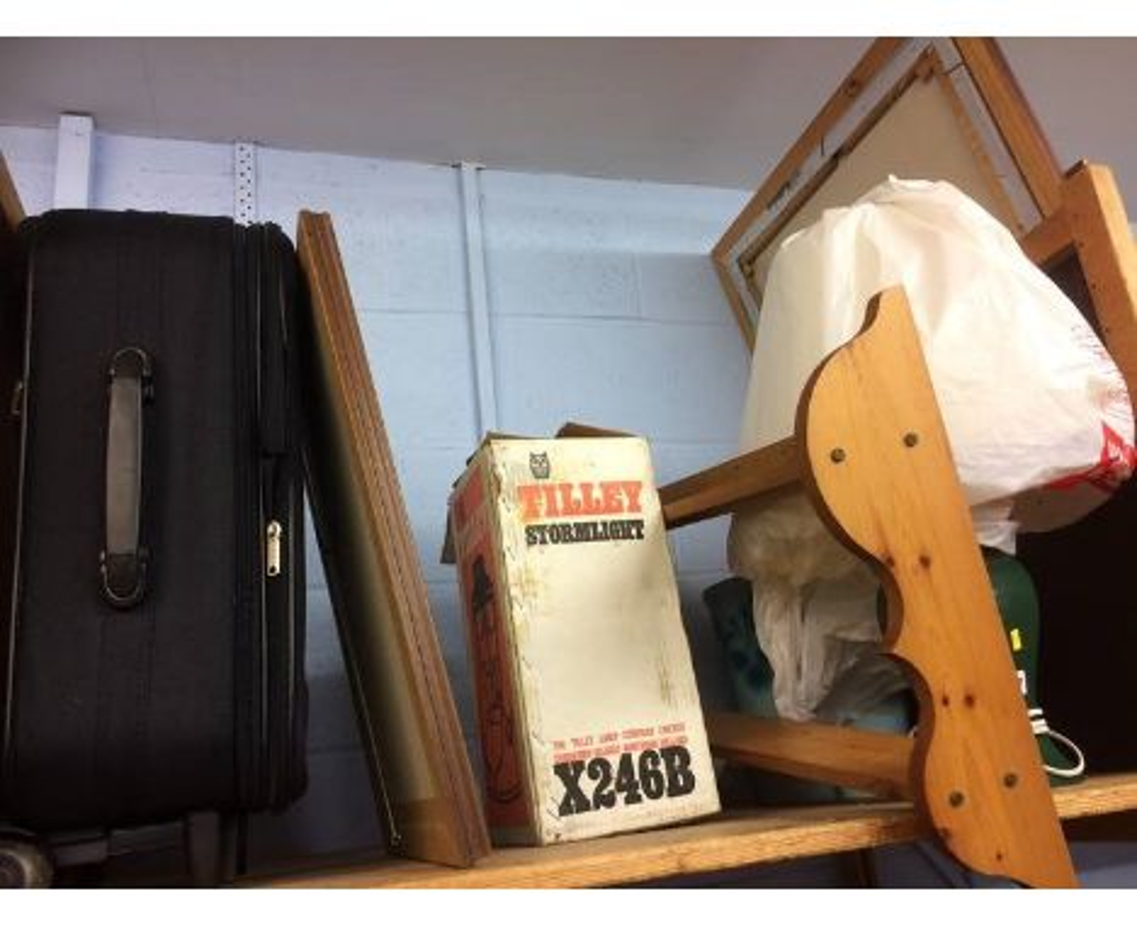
Q: Planning a pinch grasp: is the suitcase carry handle narrower than the 10 mm finger gap? (yes/no)
A: no
Q: How wide is the cardboard box at (577, 642) from the gripper's point of view?
A: about 184 mm
Q: what length is the suitcase carry handle
A: about 207 mm
Q: How long is the cardboard box at (577, 642), as best you can tell?
A: about 349 mm
